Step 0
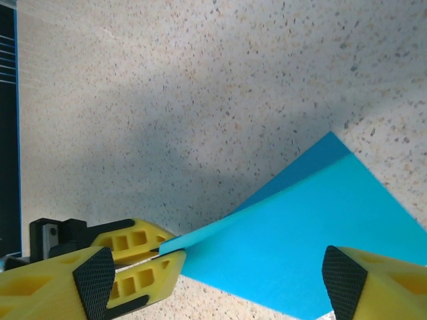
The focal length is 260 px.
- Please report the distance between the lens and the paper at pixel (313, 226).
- 0.173 m.
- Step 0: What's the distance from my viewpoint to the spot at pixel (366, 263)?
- 0.074 m.
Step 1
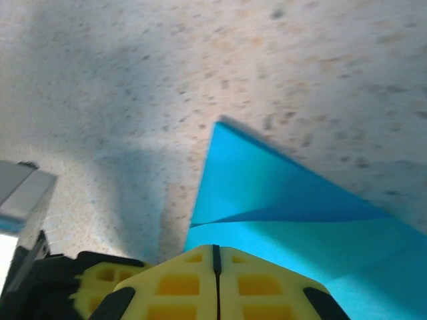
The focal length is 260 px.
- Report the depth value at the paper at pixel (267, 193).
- 0.102 m.
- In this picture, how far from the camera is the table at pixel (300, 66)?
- 0.085 m.
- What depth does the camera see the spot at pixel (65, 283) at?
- 0.132 m.
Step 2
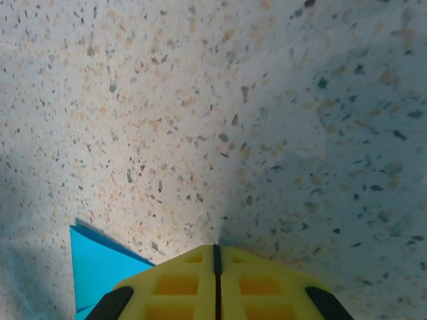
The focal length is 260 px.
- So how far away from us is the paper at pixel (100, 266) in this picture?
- 0.133 m.
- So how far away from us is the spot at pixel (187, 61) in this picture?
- 0.085 m.
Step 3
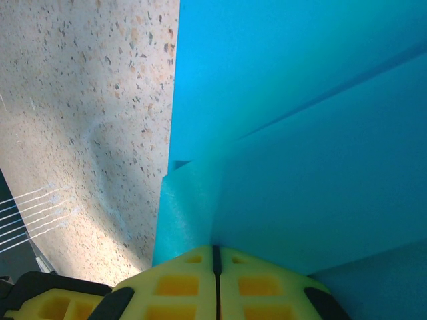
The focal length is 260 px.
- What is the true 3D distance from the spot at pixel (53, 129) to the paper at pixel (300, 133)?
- 0.187 m.
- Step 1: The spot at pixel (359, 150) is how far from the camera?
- 0.078 m.
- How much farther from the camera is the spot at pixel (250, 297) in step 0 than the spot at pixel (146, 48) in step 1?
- 0.071 m.
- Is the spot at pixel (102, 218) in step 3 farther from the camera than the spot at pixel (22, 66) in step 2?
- Yes.
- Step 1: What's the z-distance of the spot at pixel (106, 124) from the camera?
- 0.186 m.
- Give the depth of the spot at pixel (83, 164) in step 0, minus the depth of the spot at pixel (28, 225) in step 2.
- 0.248 m.
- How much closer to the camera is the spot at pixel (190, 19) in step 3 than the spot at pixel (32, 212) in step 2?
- 0.086 m.
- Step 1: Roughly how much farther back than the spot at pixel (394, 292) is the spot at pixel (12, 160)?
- 0.391 m.
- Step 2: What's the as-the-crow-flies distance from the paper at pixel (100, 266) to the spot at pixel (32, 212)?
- 0.059 m.
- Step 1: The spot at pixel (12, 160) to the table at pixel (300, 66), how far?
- 0.551 m.
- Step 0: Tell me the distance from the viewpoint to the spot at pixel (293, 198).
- 0.173 m.
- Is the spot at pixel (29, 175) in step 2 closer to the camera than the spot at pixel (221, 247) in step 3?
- No.
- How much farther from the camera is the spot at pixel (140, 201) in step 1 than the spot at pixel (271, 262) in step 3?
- 0.101 m.
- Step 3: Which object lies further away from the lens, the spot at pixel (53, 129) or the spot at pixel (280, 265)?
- The spot at pixel (53, 129).
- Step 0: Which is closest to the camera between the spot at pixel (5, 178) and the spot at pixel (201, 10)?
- The spot at pixel (201, 10).
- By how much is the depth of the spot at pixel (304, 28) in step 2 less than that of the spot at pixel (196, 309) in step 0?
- 0.190 m.
